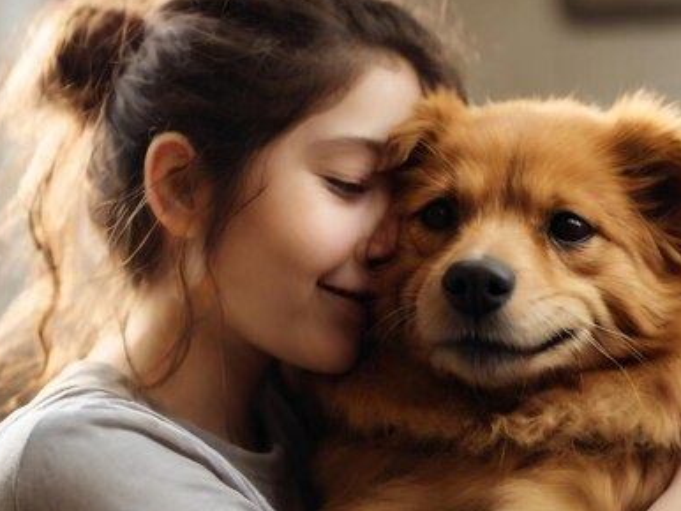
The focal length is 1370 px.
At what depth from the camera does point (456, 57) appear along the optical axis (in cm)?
179

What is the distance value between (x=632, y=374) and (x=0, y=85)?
40.4 inches

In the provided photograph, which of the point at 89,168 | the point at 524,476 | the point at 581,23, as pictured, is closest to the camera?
the point at 524,476

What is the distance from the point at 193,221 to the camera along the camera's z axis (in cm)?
150

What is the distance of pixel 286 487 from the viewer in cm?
156

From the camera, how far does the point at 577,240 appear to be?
56.5 inches

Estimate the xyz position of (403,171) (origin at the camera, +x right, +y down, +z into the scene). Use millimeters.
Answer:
(70, -94, 1535)

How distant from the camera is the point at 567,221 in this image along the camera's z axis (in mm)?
1438

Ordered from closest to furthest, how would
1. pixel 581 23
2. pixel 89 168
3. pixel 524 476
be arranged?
pixel 524 476 < pixel 89 168 < pixel 581 23

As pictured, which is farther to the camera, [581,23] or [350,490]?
[581,23]

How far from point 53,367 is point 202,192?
399 millimetres

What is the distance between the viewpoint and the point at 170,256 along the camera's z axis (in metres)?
1.55

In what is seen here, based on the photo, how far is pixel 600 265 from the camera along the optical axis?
1.42 meters

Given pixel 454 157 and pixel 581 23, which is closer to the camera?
pixel 454 157

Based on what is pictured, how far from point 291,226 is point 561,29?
13.4 ft

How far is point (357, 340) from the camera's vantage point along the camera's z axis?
4.93ft

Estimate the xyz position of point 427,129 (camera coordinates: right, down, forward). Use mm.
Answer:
(97, -140, 1516)

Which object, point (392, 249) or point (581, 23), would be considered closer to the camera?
point (392, 249)

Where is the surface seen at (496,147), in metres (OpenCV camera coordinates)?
(0.17, -0.12, 1.49)

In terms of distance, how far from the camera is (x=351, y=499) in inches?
56.5

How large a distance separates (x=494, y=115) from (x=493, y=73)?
3889 mm

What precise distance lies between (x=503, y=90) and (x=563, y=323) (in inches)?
160

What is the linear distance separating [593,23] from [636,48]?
0.19 metres
